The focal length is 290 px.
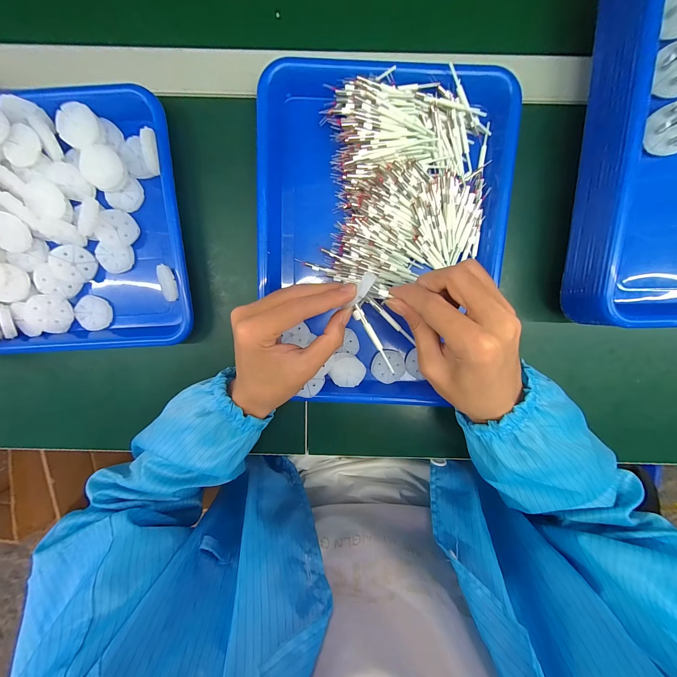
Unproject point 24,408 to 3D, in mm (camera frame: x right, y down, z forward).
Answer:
(-398, 88, 363)

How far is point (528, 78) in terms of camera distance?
30.1cm

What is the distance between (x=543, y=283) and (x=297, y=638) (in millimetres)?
394

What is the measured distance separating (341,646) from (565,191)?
0.440 m

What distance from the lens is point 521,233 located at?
33.4cm

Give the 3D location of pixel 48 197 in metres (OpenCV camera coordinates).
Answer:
(-0.287, -0.139, 0.283)

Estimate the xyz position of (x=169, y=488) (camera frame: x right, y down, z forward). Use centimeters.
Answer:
(-16.8, 14.8, 28.4)

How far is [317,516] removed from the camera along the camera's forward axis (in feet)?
1.064

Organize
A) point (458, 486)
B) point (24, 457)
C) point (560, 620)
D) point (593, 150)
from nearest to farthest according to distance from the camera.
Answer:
point (560, 620), point (593, 150), point (458, 486), point (24, 457)

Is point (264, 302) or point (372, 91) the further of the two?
point (372, 91)

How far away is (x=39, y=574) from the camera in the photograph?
0.779 feet

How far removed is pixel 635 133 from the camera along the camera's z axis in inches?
9.11

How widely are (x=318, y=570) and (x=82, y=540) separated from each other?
8.20 inches

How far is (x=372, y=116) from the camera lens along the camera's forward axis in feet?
0.840

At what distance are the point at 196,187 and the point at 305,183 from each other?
0.386 feet

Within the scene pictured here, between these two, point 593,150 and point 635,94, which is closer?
point 635,94

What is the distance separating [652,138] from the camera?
24.7 cm

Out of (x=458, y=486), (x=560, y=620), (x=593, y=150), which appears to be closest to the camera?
(x=560, y=620)

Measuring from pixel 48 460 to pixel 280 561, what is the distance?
0.687 meters

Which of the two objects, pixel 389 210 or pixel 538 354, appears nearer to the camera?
pixel 389 210

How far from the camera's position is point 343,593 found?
0.820 ft

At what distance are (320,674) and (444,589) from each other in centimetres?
12.0

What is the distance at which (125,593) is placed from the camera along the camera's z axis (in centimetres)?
22.0
